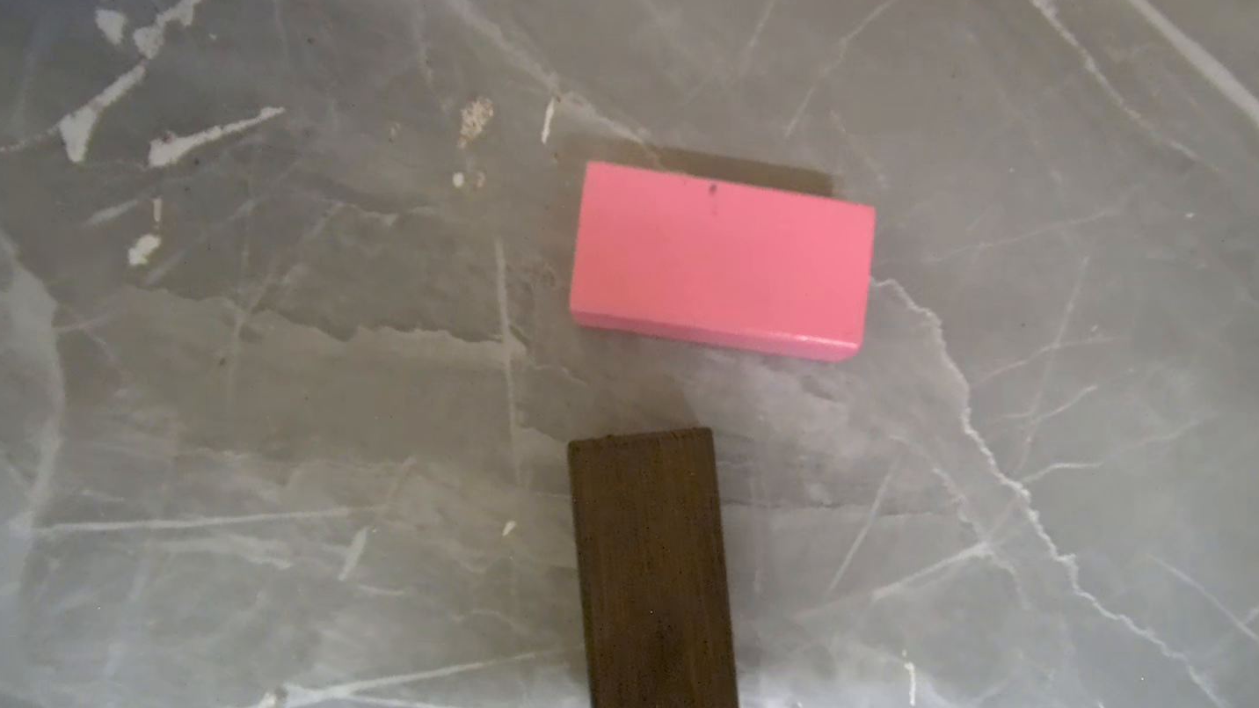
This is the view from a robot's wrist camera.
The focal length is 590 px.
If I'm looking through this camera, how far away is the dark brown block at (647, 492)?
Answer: 11.6 centimetres from the camera.
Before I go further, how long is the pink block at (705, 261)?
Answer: It measures roughly 5.9 centimetres.
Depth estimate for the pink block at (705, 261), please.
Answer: 11.8 centimetres or so.
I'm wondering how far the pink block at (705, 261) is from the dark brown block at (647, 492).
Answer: Approximately 4.5 centimetres.
